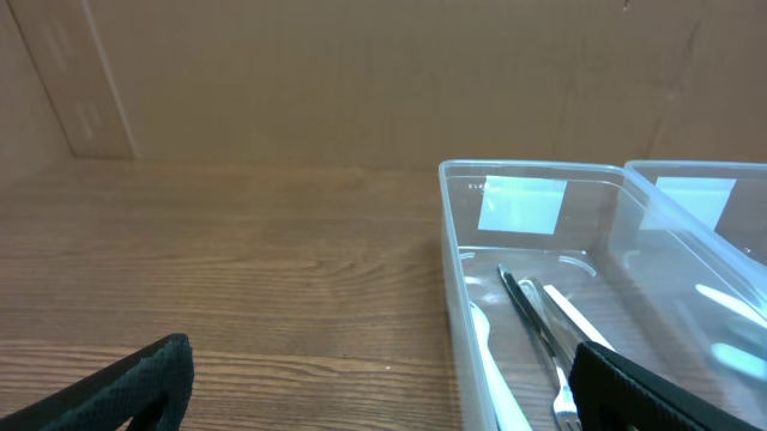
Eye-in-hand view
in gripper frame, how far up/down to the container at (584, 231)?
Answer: down 12.3 cm
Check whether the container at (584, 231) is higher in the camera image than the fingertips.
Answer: yes
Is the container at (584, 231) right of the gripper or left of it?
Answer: right
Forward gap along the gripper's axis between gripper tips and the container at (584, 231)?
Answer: 29.3 cm
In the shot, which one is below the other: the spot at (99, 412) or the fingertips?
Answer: the spot at (99, 412)
